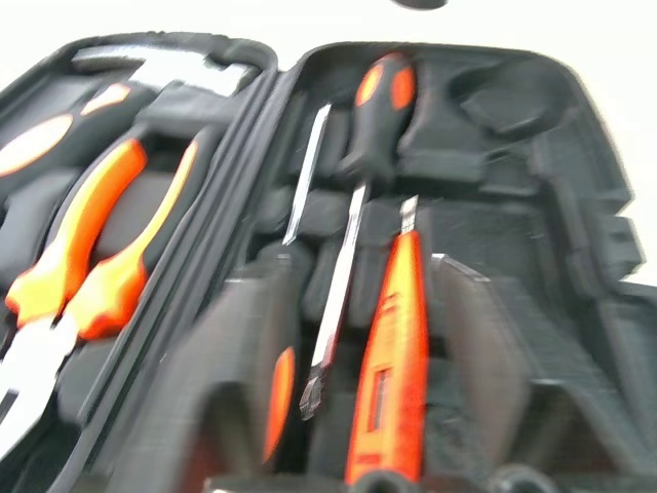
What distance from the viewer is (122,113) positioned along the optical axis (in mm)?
199

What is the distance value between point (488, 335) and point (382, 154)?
0.122m

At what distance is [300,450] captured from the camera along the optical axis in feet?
0.373

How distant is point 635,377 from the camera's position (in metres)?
0.108

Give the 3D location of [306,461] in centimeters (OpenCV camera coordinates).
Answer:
(-0.6, 5.9, 11.1)

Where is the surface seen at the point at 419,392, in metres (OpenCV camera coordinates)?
(0.019, 0.030, 0.083)

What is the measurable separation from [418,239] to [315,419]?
64 mm

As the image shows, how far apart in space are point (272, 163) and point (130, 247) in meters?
0.065

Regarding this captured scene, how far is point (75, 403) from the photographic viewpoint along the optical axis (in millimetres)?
113

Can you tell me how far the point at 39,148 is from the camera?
0.180m

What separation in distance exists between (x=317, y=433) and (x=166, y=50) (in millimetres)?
228

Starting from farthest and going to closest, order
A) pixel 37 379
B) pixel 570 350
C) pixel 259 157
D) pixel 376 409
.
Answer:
pixel 259 157, pixel 37 379, pixel 376 409, pixel 570 350

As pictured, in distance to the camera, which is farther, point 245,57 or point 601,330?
point 245,57

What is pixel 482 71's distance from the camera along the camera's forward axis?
20.5 cm

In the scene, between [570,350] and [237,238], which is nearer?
[570,350]

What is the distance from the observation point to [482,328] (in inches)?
2.49

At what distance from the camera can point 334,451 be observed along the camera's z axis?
0.111 m

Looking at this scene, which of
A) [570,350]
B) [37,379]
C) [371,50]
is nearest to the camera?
[570,350]

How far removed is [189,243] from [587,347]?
13.6 centimetres

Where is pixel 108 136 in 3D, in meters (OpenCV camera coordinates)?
(-0.105, -0.054, 0.192)

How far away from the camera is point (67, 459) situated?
10.7 cm

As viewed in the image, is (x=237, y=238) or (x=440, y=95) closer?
(x=237, y=238)

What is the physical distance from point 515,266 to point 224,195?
0.114m
